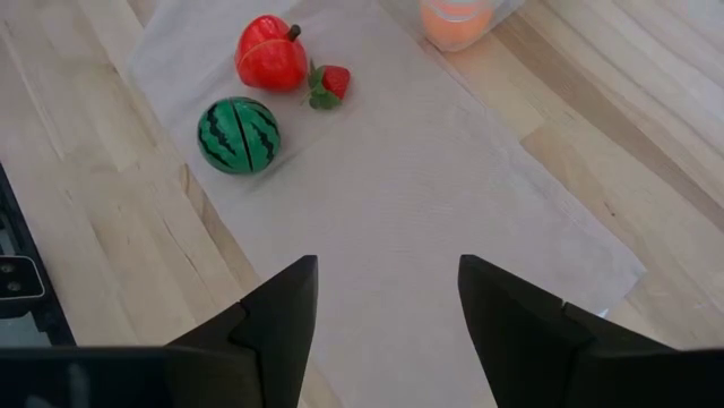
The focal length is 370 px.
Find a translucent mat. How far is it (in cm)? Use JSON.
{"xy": [454, 215], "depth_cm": 28.6}
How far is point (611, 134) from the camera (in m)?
0.281
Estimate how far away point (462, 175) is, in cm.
29.2
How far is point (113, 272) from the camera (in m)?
0.326
